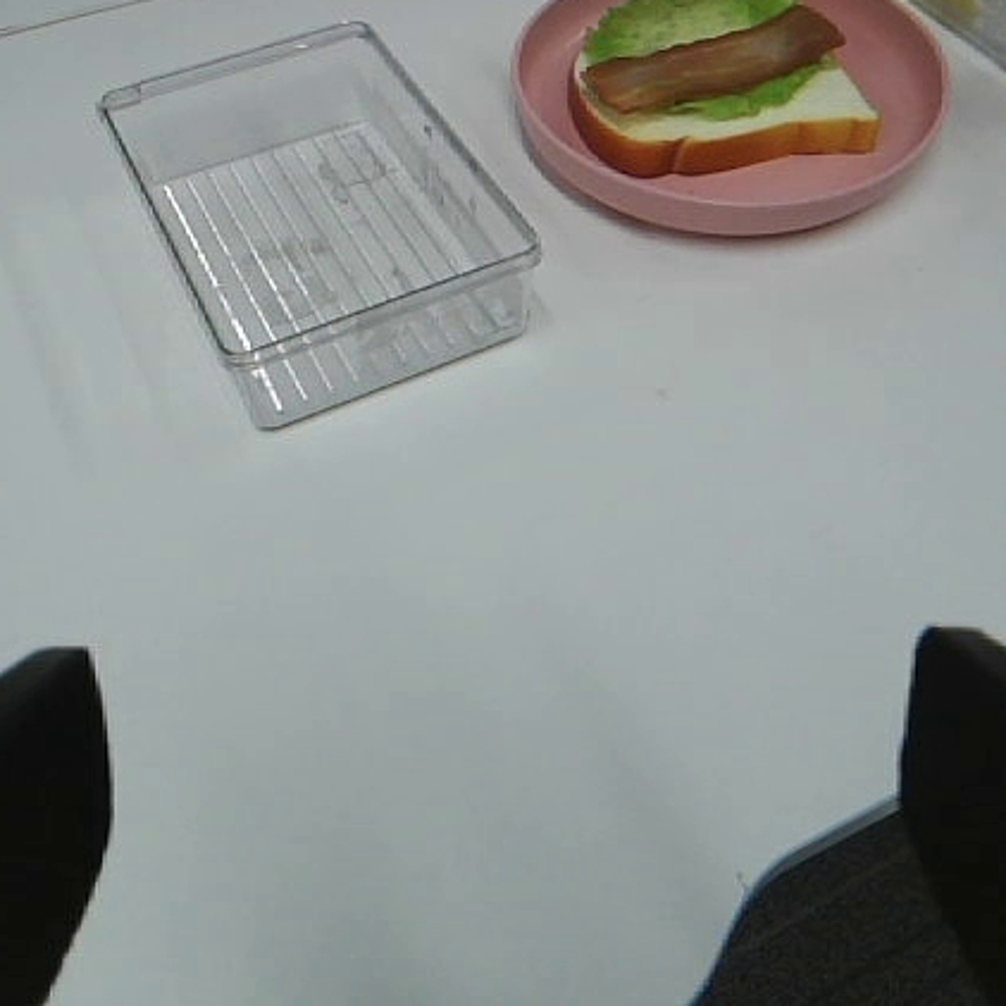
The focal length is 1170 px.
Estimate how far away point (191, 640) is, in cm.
40.6
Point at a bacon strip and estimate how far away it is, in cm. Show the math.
Position in the image: (728, 63)
Edge pixels: (598, 97), (836, 28)
Span in pixels = sqrt((836 - 598)^2 + (97 - 28)^2) = 248 px
Physical span ≈ 12.7 cm
Distance from the camera = focal length * physical span / span in pixels = 1170 * 12.7 / 248 = 59.9 cm
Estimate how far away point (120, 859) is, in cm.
35.7
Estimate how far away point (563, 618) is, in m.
0.409
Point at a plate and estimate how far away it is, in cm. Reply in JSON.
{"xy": [792, 194], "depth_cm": 54.9}
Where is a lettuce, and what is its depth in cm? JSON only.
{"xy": [649, 22], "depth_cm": 60.1}
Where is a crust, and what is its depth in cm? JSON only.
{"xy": [840, 134], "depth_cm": 56.1}
